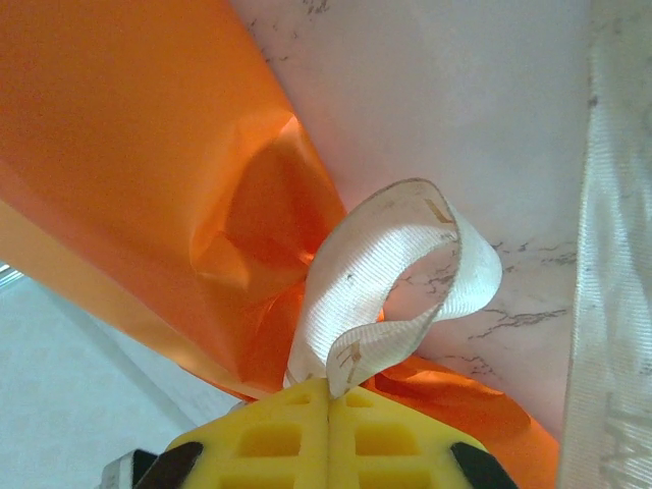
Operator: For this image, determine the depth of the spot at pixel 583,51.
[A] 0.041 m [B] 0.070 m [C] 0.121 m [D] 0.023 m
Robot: [B]
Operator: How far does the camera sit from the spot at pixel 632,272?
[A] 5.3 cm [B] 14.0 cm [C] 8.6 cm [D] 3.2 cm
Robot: [C]
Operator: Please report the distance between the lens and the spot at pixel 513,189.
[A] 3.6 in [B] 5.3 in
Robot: [A]
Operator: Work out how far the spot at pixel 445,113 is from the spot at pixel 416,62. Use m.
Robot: 0.013 m.
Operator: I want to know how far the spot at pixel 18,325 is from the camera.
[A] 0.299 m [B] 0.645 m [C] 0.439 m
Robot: [B]
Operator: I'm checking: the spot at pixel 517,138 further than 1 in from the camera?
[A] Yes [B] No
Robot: [A]
